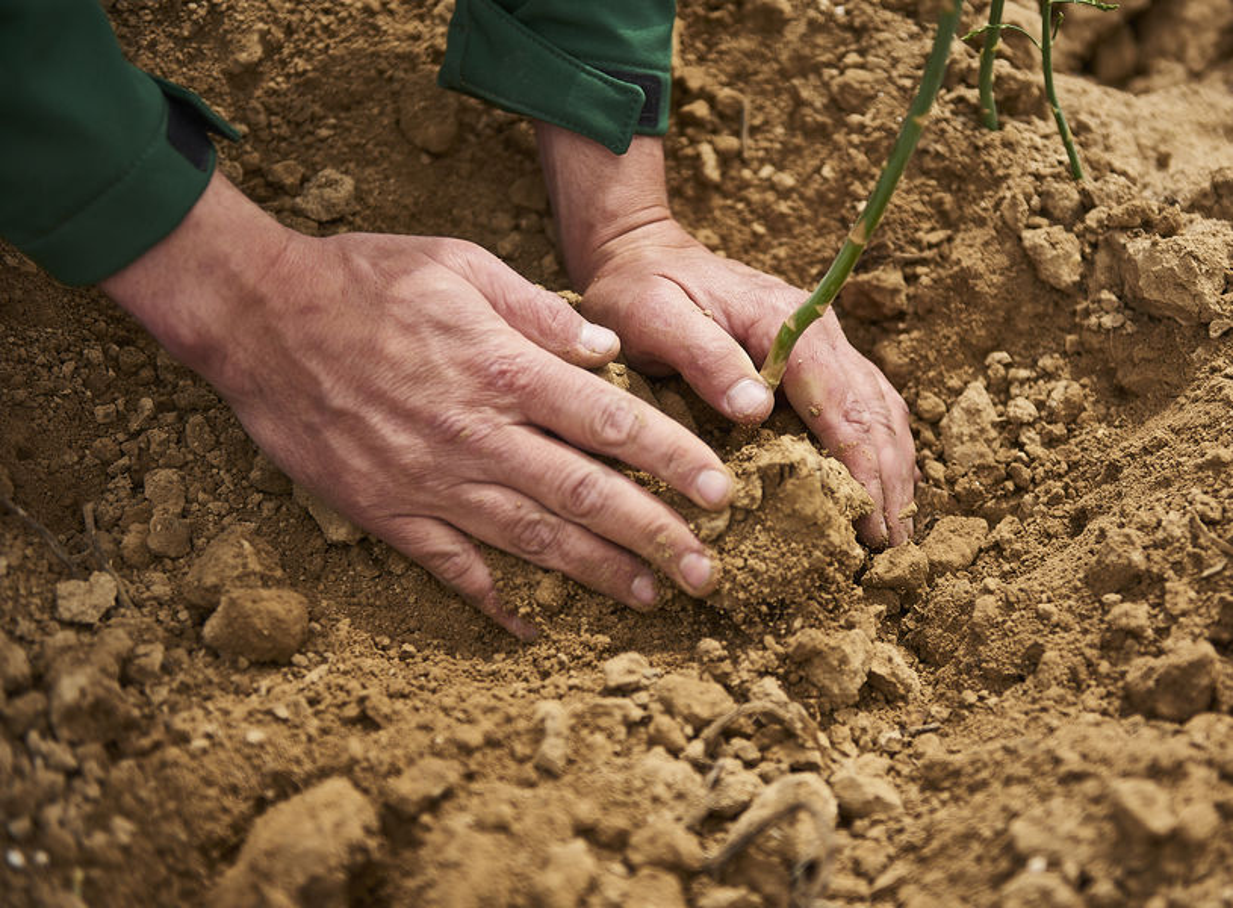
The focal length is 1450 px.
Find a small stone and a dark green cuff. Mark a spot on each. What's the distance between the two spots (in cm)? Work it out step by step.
Small stone: pixel (259, 624), depth ≈ 50.9 cm
Dark green cuff: pixel (136, 195), depth ≈ 50.9 cm
Gap in the image plane ≈ 15.6 cm
Depth gap = 50.9 - 50.9 = 0.0 cm
Straight-line distance = √(gap in the image plane² + depth gap²) = √(15.6² + 0.0²) = 15.6 cm
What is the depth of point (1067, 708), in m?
0.492
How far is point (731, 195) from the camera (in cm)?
68.1
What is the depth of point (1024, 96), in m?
0.665
